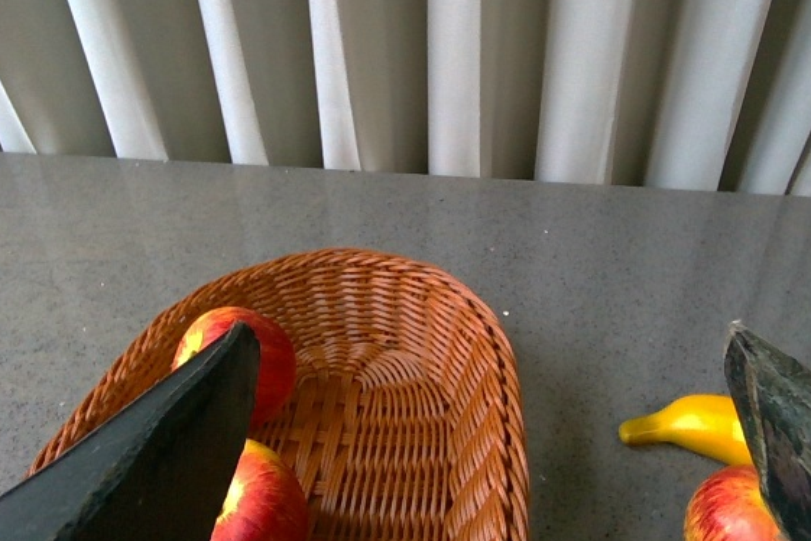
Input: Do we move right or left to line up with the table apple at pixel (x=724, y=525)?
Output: Right
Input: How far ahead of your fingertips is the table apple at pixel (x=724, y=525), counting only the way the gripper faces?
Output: Approximately 8.6 cm
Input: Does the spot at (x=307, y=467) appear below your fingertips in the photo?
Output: Yes
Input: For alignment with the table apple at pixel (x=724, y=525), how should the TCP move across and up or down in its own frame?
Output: Right by 13.0 cm; down by 19.2 cm
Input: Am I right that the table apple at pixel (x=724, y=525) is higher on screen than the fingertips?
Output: No
